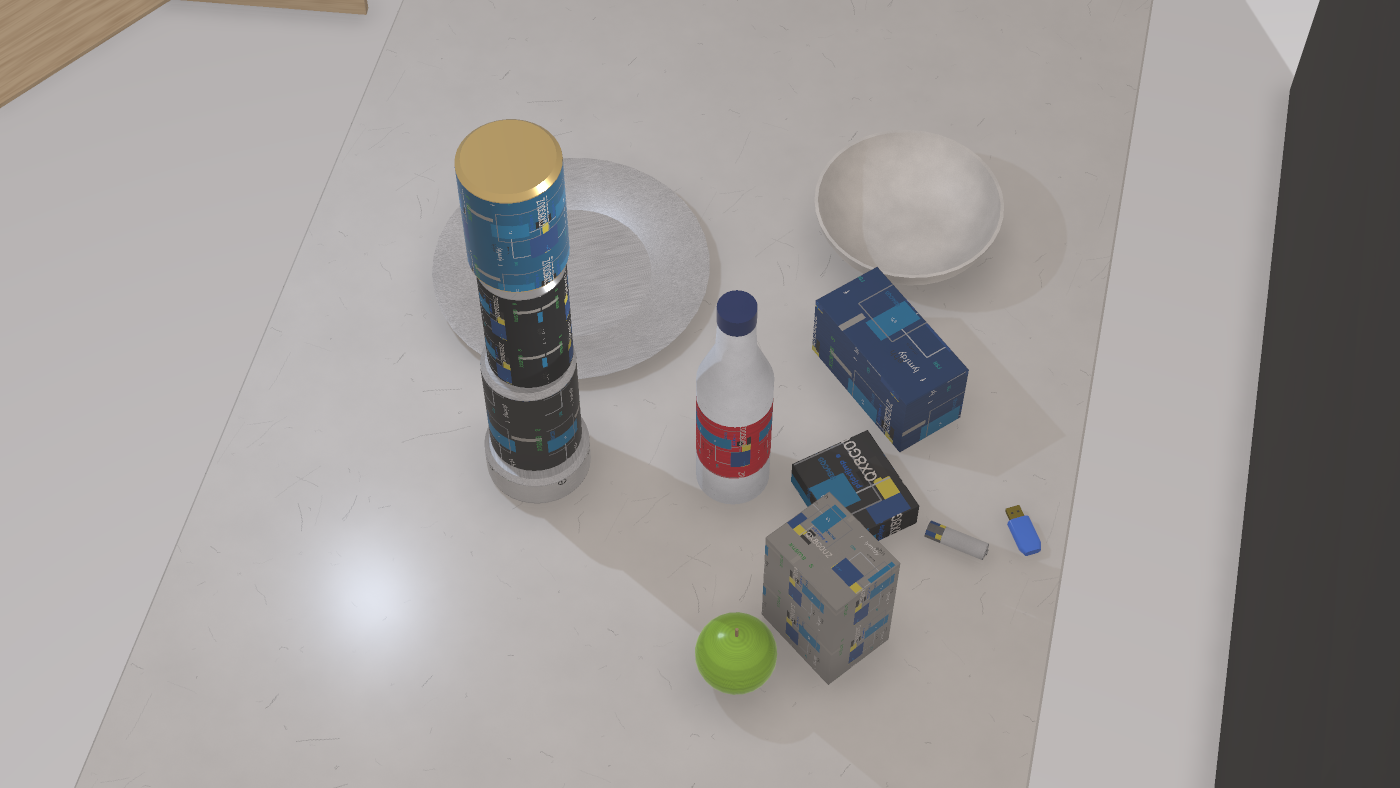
The distance from the camera to the box at column 858, row 484 is 1.77 meters.
A straight line from the USB stick at column 1023, row 531 to the box at column 858, row 484 would be 0.14 meters long.
The camera is separated from the USB stick at column 1023, row 531 by 1.77 meters.
The battery at column 956, row 540 appears at a camera distance of 1.76 meters.
In the depth comparison of the surface at column 1271, row 262 and the surface at column 904, row 501, the closer one is the surface at column 904, row 501.
The vector from the surface at column 507, row 476 to the battery at column 956, row 540 has a length of 0.36 meters.
Relative to the camera, the surface at column 507, row 476 sits at a depth of 1.77 meters.
A string stretched from the surface at column 555, row 126 to the surface at column 711, row 723 would measure 0.61 meters.
